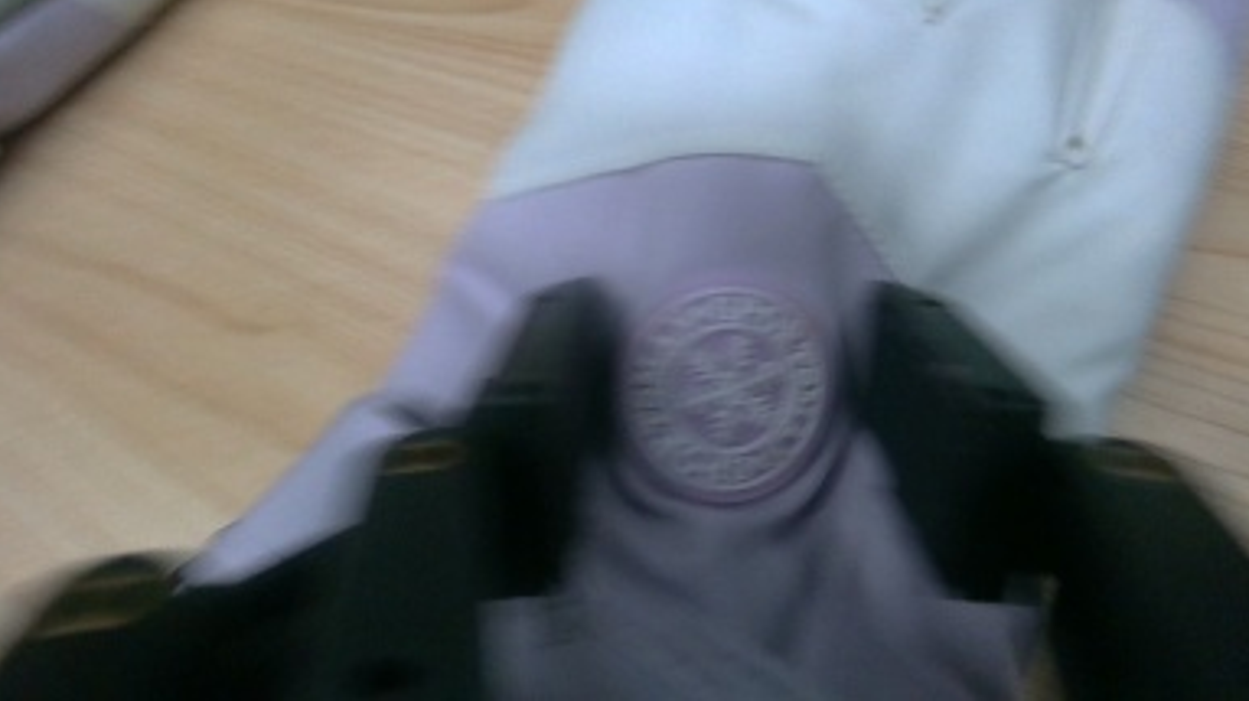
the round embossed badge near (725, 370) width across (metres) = 0.028
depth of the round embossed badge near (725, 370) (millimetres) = 98
